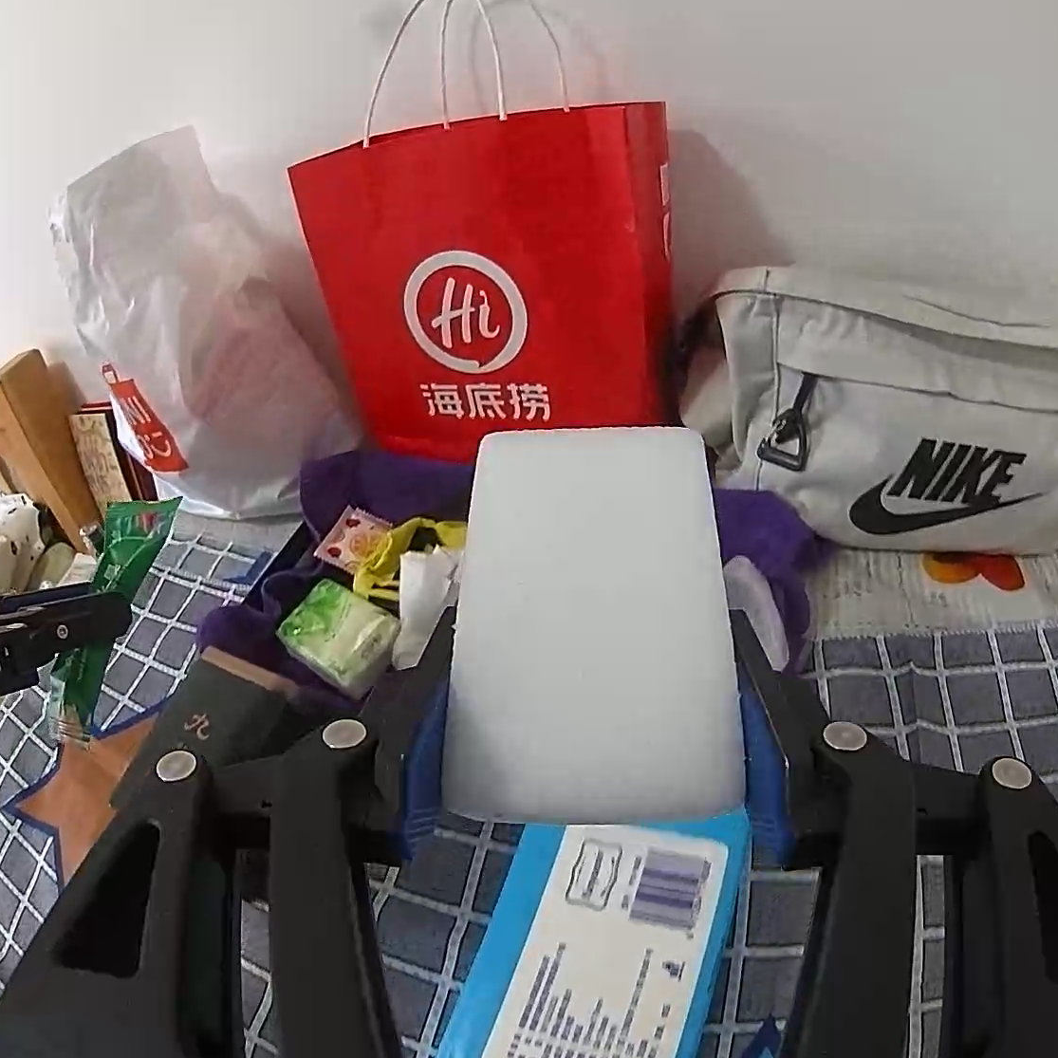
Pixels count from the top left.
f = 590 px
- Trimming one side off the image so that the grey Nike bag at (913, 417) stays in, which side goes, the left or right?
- left
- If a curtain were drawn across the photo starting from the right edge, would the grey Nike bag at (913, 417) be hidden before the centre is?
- yes
